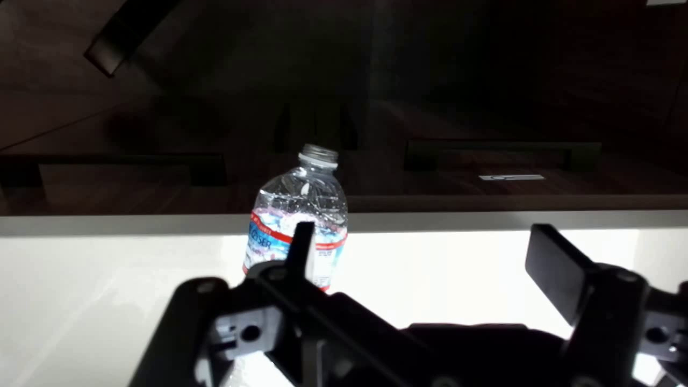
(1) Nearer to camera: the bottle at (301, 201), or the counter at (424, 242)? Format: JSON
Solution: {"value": "bottle"}
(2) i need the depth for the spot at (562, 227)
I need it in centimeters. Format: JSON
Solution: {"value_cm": 34.9}
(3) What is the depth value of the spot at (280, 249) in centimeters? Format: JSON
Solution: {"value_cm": 26.2}
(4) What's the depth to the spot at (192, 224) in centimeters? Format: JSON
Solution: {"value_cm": 32.6}
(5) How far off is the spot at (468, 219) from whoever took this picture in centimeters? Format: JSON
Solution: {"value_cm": 34.8}
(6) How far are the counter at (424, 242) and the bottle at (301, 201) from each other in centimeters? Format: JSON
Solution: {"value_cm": 12.3}
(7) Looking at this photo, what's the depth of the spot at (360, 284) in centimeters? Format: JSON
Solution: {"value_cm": 34.9}
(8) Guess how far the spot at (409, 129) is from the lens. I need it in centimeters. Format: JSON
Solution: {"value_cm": 67.4}
